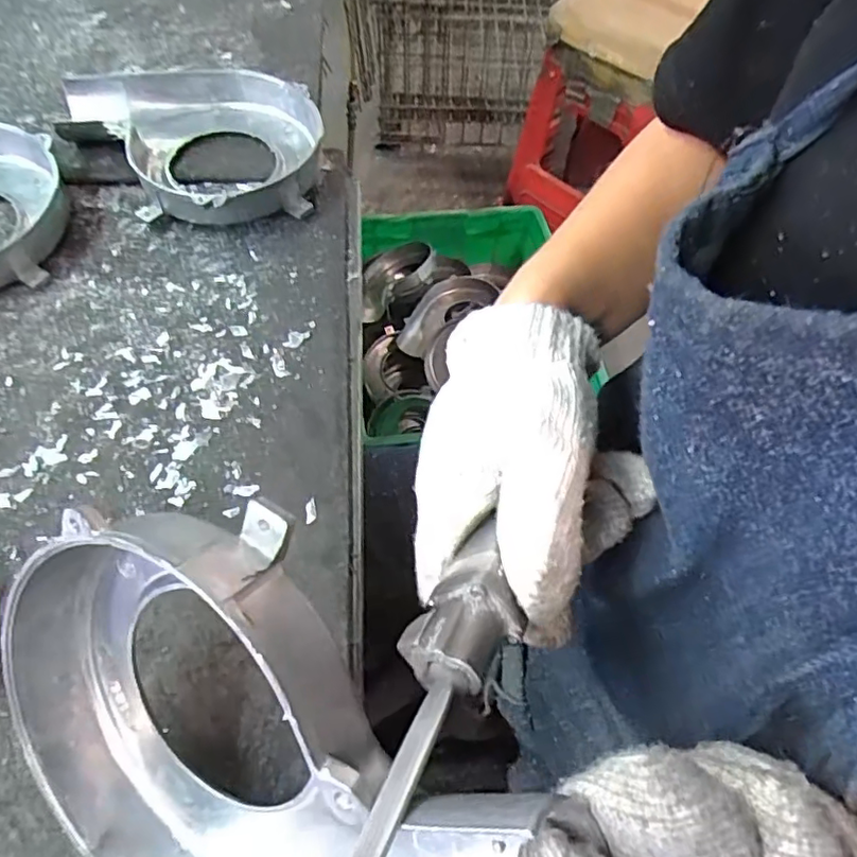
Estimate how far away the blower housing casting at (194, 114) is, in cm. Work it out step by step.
Opposite edges: (69, 123), (319, 113)
Physical span ~ 19.4 cm
Span in pixels = sqrt((319 - 69)**2 + (123 - 113)**2) = 250 px
Focal length ~ 620 px
Depth = focal length * physical span / span in pixels = 620 * 19.4 / 250 = 48.1 cm
